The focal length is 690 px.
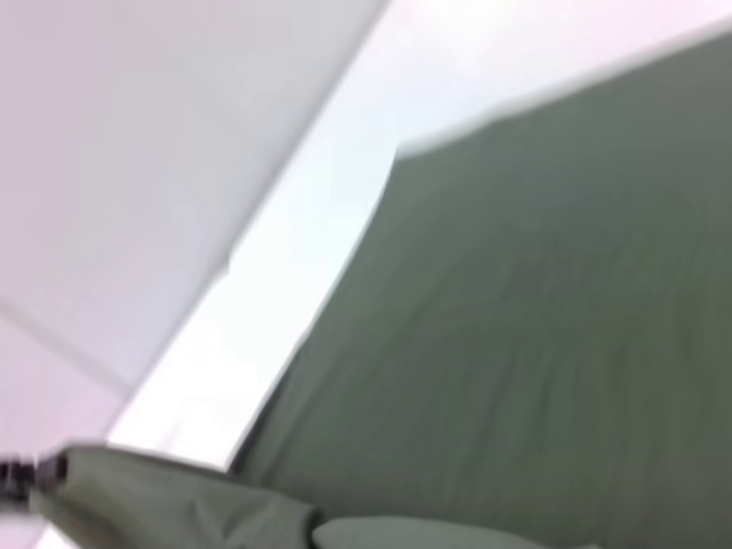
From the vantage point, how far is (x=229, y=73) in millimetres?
1051

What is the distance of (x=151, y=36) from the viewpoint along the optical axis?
974 millimetres

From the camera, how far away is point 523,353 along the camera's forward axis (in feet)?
1.491

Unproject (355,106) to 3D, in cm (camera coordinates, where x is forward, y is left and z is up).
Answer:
(104.9, 2.7, 25.6)

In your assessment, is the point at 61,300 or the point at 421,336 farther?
the point at 61,300

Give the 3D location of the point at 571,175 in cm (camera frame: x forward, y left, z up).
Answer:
(54.7, -15.6, 7.9)

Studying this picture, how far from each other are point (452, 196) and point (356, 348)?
17.5 centimetres

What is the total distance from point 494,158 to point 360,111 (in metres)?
0.414

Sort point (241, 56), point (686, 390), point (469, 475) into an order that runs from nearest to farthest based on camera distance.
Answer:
point (686, 390), point (469, 475), point (241, 56)

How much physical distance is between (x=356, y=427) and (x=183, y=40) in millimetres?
705

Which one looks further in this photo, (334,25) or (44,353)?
(334,25)

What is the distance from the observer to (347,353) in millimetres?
612

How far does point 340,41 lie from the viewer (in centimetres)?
118.9

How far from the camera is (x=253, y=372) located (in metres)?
0.731

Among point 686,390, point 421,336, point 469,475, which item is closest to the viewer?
point 686,390

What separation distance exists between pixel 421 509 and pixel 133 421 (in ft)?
1.826

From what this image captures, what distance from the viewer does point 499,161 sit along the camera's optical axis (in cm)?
64.1

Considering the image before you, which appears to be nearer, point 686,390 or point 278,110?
point 686,390

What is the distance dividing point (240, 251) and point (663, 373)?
732 millimetres

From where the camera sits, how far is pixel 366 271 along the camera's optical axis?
687 mm

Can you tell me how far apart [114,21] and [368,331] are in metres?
0.619

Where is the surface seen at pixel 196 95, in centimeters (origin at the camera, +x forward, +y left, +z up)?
(101.4, 25.7, 26.3)

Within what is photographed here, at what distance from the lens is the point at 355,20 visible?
1210mm
